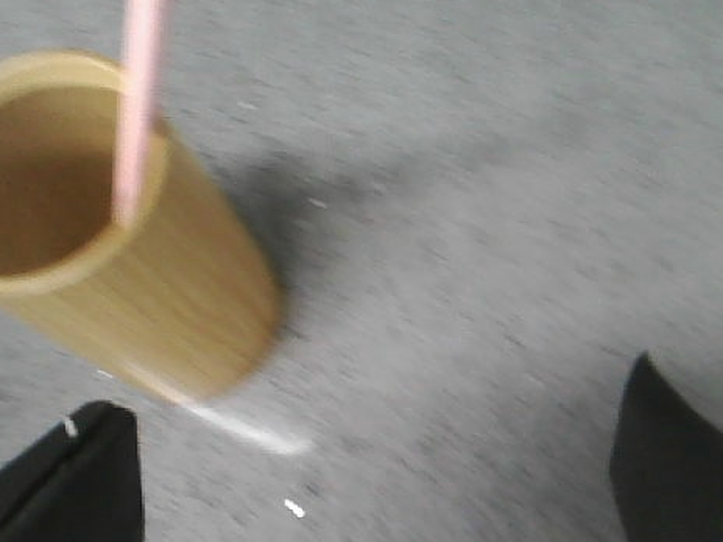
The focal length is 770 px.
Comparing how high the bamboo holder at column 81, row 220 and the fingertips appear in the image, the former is higher.
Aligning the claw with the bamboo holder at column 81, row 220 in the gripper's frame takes 11.0 cm to the left and 2.6 cm down.
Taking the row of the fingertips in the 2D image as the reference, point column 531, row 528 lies below it.
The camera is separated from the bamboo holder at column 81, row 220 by 29.7 cm.
